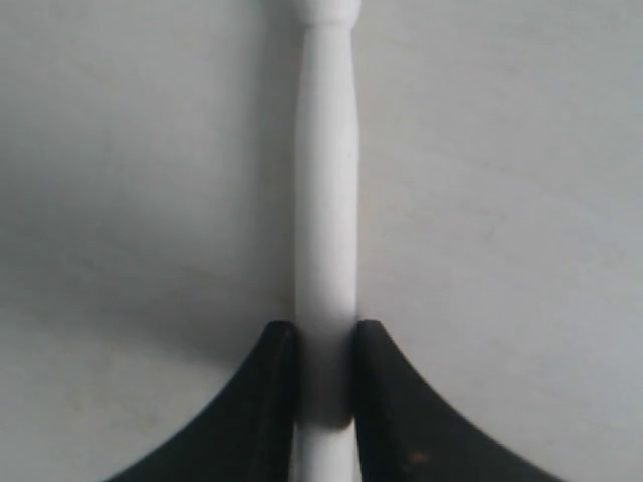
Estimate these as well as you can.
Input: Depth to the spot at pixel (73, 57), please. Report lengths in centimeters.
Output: 12.3 cm
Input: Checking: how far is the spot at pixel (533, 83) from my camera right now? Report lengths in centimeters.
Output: 11.4 cm
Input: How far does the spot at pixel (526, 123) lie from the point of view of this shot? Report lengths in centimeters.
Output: 11.5 cm
